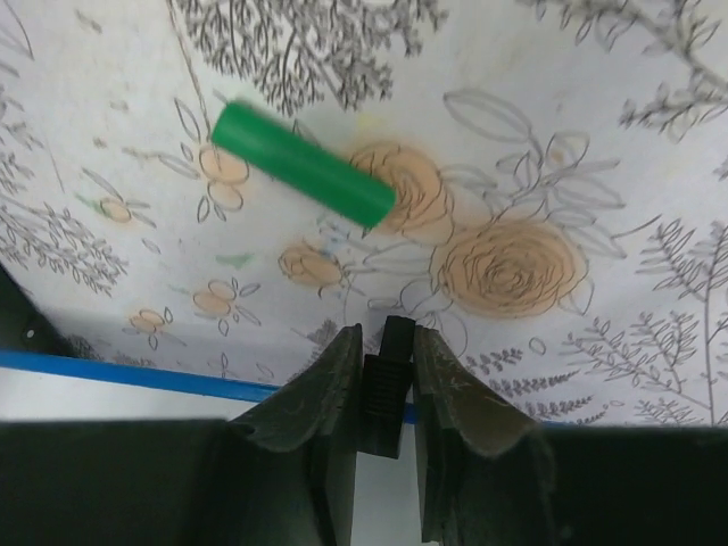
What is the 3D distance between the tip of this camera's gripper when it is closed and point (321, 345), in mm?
39

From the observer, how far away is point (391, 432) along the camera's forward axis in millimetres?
142

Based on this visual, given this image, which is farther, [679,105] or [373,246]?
[373,246]

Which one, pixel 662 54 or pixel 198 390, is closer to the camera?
pixel 662 54

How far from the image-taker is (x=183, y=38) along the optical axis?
104 millimetres

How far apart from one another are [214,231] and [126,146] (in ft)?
0.10

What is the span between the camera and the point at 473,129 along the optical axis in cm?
10.5

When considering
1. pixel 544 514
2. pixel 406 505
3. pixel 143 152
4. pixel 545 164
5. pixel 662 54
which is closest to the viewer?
pixel 544 514

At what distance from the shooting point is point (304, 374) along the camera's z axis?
0.10 m

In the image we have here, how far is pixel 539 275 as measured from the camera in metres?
0.13

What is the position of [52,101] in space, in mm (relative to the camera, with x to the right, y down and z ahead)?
(-74, -41, 122)

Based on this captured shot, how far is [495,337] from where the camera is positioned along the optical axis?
15.7 cm

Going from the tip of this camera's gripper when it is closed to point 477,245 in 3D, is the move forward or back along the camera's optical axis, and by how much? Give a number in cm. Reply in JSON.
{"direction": "back", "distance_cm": 1.9}

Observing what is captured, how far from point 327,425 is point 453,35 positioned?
0.07 metres

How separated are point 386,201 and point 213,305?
0.280 feet

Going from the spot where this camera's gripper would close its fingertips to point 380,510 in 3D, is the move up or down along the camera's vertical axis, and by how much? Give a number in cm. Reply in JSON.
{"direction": "down", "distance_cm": 5.7}

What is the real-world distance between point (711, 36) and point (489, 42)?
0.04m

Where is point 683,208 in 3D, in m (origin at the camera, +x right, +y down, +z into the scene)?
(0.075, -0.015, 0.109)

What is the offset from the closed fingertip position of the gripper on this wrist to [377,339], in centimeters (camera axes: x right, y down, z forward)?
(-0.5, 0.3, 2.1)

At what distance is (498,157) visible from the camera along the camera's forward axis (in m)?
0.11

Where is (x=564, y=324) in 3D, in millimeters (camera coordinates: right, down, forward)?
(62, 16, 146)

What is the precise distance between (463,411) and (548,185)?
6.0 cm

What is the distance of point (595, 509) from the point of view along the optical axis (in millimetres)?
30

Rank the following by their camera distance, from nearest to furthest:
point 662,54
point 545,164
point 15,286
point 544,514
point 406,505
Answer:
point 544,514 → point 662,54 → point 545,164 → point 406,505 → point 15,286

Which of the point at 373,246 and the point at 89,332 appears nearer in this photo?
the point at 373,246

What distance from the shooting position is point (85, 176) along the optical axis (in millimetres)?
138

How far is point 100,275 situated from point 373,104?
11.8 centimetres
